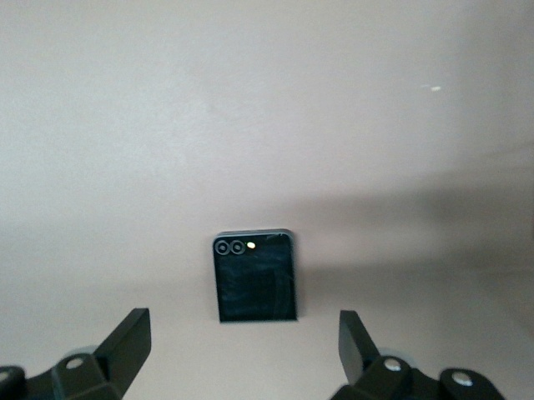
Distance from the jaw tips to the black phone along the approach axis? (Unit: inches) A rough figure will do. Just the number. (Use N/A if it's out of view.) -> 5
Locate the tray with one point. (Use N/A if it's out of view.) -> N/A
